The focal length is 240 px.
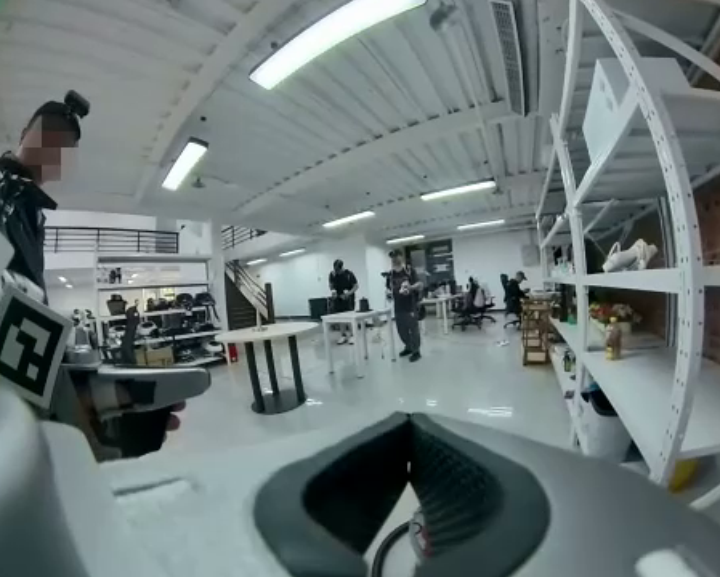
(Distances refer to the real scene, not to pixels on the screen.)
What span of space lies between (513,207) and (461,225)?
1.23m

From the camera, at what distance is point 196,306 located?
3714 millimetres

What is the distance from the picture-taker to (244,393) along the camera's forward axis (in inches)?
103.98

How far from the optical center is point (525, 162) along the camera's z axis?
10.085 ft

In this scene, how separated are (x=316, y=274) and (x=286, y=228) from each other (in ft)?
3.95

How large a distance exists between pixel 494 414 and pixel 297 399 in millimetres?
1845

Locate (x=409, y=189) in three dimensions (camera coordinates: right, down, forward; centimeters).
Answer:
(89.3, -188.3, 434.2)

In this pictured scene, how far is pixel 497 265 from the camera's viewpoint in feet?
15.00

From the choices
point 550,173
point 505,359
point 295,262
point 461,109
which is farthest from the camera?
point 295,262

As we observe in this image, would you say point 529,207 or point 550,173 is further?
point 529,207

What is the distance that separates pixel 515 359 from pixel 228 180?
4.81 meters

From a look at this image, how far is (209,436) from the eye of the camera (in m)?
1.71

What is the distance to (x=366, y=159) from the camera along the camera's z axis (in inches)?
113.45

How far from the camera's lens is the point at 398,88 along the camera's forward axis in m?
1.91

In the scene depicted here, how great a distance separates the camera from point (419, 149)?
2.99 metres

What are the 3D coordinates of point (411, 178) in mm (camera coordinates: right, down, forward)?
(823, -1890, 3872)

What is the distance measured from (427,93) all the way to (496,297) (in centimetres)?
421.2

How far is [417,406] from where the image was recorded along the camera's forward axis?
1.93 meters

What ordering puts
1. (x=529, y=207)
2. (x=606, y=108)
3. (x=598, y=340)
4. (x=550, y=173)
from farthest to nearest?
(x=529, y=207) → (x=550, y=173) → (x=598, y=340) → (x=606, y=108)

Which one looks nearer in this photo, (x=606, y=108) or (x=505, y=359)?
(x=606, y=108)

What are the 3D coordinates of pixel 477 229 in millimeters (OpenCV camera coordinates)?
(2467, -1287, 4702)

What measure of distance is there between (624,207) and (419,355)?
300.6 cm
